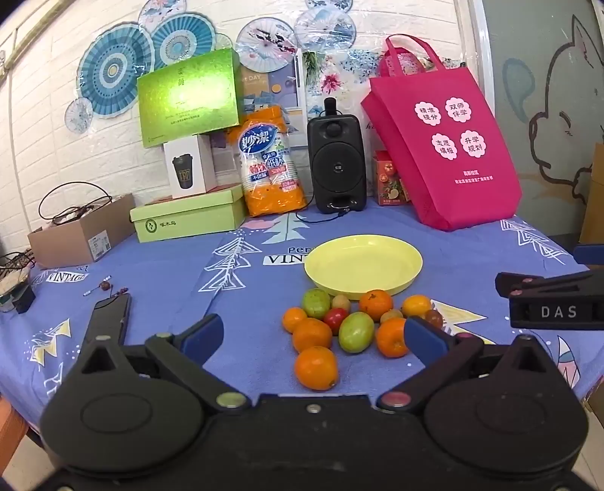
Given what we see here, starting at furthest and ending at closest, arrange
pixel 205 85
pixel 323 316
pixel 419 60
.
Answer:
pixel 419 60 > pixel 205 85 > pixel 323 316

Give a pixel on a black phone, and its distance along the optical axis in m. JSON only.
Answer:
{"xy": [114, 313], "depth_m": 0.363}

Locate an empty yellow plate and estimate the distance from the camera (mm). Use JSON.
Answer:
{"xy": [399, 249], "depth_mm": 475}

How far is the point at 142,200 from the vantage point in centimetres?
76.5

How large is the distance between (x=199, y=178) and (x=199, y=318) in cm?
40.9

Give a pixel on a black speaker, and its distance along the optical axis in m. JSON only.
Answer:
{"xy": [335, 162], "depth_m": 0.622}

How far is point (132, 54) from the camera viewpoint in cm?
56.1

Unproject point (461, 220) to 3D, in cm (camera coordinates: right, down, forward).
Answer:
(30.8, -6.0, 52.3)

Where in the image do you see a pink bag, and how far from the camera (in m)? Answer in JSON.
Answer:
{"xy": [446, 143], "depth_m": 0.571}

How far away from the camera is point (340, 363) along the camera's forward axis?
278 millimetres

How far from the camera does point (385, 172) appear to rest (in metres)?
0.643

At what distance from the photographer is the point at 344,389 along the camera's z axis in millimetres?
246

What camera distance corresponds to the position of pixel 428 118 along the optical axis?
0.583m

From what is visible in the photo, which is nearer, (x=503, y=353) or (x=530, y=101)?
(x=503, y=353)

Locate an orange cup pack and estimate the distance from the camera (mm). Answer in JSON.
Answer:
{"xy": [270, 162], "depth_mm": 667}

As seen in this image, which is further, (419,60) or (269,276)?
(419,60)

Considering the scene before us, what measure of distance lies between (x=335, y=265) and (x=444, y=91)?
540mm

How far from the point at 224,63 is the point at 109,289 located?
0.567 metres

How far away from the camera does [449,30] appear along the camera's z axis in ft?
1.883

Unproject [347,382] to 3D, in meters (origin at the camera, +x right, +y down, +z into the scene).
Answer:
(0.035, 0.130, 0.253)

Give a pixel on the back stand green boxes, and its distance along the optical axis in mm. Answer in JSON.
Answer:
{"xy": [188, 219], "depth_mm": 624}

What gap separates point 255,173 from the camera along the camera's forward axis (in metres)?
0.666

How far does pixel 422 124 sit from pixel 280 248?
1.426 ft
